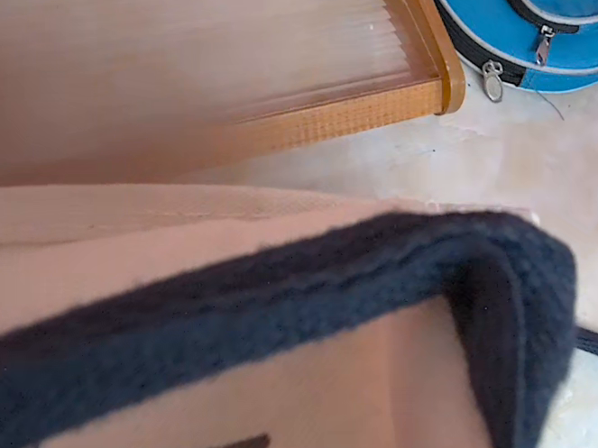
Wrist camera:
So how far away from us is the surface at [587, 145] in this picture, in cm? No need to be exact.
Approximately 39 centimetres.
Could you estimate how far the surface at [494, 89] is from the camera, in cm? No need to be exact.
Approximately 39 centimetres.
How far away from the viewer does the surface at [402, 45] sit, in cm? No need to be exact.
Approximately 38 centimetres.
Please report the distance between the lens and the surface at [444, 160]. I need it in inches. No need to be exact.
Approximately 15 inches.
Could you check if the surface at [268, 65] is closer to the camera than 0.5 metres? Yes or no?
Yes.
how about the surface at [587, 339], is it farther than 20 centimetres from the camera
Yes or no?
Yes.
